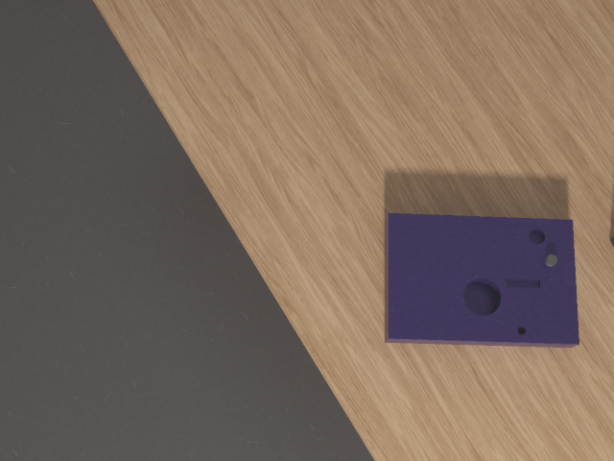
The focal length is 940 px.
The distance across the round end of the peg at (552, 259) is 11 mm.
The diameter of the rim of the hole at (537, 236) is 18 mm.
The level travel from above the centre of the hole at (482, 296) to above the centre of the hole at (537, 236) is 93 mm.
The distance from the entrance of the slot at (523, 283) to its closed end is 4 mm.
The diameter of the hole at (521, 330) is 9 mm.
